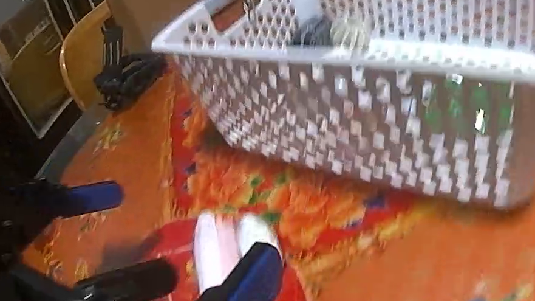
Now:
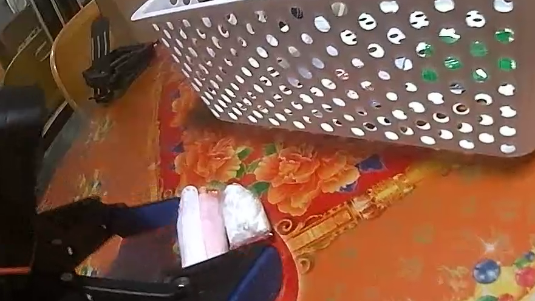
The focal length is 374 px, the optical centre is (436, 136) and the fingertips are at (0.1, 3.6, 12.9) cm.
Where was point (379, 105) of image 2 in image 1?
[386, 155]
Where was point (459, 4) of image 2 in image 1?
[466, 78]
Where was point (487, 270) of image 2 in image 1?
out of view
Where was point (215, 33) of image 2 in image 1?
[236, 73]
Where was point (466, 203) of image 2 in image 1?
[461, 246]
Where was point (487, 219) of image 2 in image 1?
[479, 262]
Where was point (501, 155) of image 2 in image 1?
[495, 208]
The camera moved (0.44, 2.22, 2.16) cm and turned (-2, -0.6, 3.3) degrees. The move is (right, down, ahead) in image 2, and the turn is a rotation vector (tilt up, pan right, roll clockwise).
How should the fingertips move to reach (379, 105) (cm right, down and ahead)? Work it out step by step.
Match in image 1: (386, 155)
Lens distortion: small
With the camera's turn undone = (386, 155) rotated by (2, 0.6, -3.3) degrees = (391, 145)
Shift in y = 145 - 105 = 40 px
Pixels from centre = 145 - 136 = 9 px
Depth = (focal length × move down - pixels from centre × move ahead) / shift = (374 × 2.22 - 9 × 2.16) / 40 = (830.28 - 19.44) / 40 = 810.84 / 40 = 20.3 cm
Right of the camera = (x - centre x) × depth / focal length = (379 - 436) × 20.3 / 374 = -3.1 cm
Down from the camera = (y - centre y) × depth / focal length = (105 - 136) × 20.3 / 374 = -1.7 cm
From the fingertips = (right, down, depth) - fingertips = (-3.1, -1.7, 20.3) - (0.1, 3.6, 12.9) = (-3.2, -5.3, 7.4) cm
If I closed now, would that point be between the fingertips? no
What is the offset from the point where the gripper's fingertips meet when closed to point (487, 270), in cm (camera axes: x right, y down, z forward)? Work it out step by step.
Match in image 1: out of view, so can't triangulate
Depth ≈ 18.1 cm
Right of the camera ≈ 2.6 cm
Down from the camera ≈ 6.8 cm
From the fingertips = (right, down, depth) - fingertips = (2.6, 6.8, 18.1) - (0.1, 3.6, 12.9) = (2.5, 3.2, 5.2) cm
If I closed now, would that point be between the fingertips? no
